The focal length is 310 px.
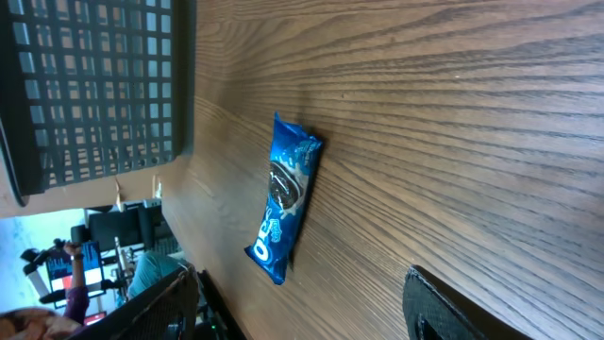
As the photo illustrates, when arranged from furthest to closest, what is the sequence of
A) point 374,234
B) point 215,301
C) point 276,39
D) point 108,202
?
point 108,202 > point 215,301 > point 276,39 > point 374,234

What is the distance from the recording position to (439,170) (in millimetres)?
199

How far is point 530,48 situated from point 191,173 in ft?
2.03

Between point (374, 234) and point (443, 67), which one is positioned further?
point (374, 234)

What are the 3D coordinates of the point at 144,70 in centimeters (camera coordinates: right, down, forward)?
(-25.5, -16.2, 50.2)

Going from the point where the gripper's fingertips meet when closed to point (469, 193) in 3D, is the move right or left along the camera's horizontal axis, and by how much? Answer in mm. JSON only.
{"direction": "right", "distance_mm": 103}

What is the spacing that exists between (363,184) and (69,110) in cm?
46.2

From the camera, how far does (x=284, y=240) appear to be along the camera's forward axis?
32.5 cm

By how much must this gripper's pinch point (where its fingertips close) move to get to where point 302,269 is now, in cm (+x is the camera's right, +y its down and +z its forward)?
(0.4, 8.0, 25.2)

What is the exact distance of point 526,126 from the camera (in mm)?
157

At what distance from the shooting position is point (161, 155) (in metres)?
0.59

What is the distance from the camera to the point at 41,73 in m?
0.42

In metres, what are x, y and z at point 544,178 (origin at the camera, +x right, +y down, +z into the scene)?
(0.124, 0.005, 0.154)

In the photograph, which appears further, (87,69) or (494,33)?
(87,69)

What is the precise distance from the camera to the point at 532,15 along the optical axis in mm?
150

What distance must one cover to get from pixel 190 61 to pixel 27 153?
28.7 cm

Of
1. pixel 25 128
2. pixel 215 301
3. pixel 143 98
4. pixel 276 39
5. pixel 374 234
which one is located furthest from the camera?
pixel 215 301

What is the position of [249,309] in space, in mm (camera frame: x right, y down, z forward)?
(-79, 223, 484)

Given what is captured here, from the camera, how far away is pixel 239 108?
0.43 m

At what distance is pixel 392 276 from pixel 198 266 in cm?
57.1

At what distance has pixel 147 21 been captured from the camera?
0.48 meters

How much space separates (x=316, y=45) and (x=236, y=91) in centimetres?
18.2

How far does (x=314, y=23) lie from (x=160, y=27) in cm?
33.4

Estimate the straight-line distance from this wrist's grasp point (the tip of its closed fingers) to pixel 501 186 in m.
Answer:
0.14

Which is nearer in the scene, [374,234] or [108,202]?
[374,234]

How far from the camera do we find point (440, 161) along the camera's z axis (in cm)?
19.8

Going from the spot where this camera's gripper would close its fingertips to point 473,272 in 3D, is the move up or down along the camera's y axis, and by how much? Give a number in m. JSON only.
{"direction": "down", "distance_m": 0.029}
